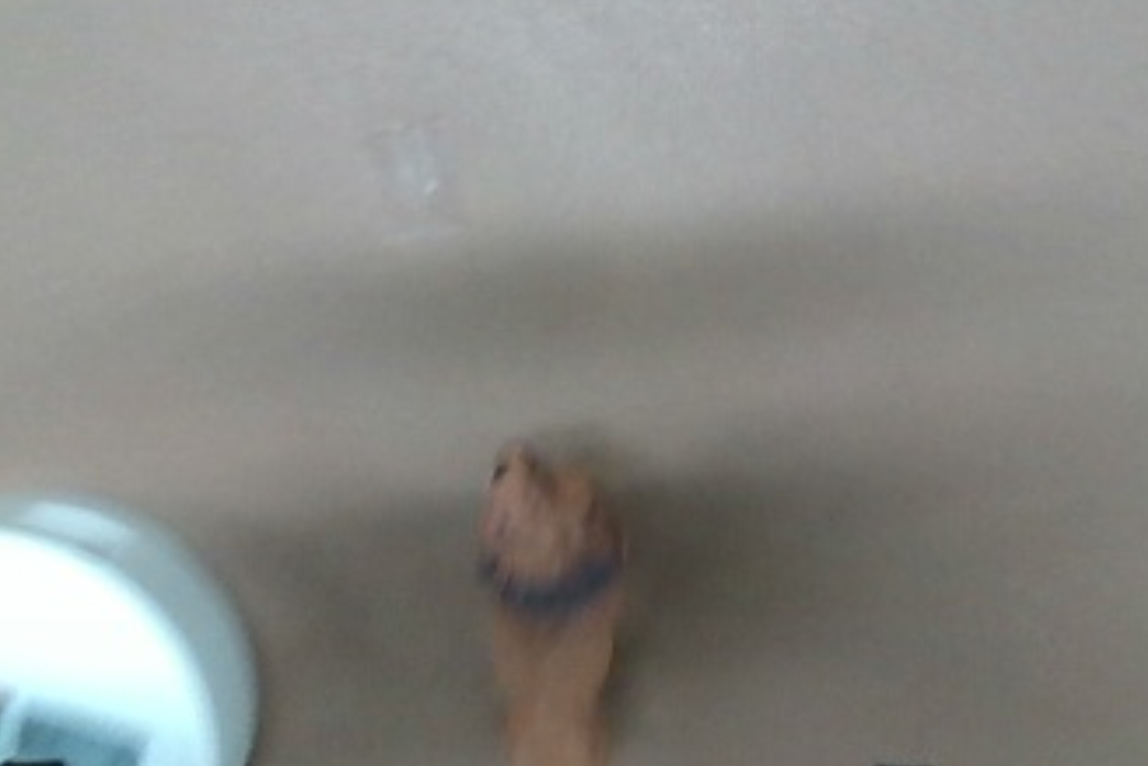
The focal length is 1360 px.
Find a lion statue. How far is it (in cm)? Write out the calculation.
Location: (551, 624)
Edges: (494, 652), (616, 639)
Apparent span = √((616 - 494)² + (652 - 639)²) = 123 px
Physical span ≈ 2.9 cm
Depth = focal length × physical span / apparent span = 1360 × 2.9 / 123 = 32.1 cm
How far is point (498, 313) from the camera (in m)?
0.36
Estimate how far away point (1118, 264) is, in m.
0.35
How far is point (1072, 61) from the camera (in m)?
0.34
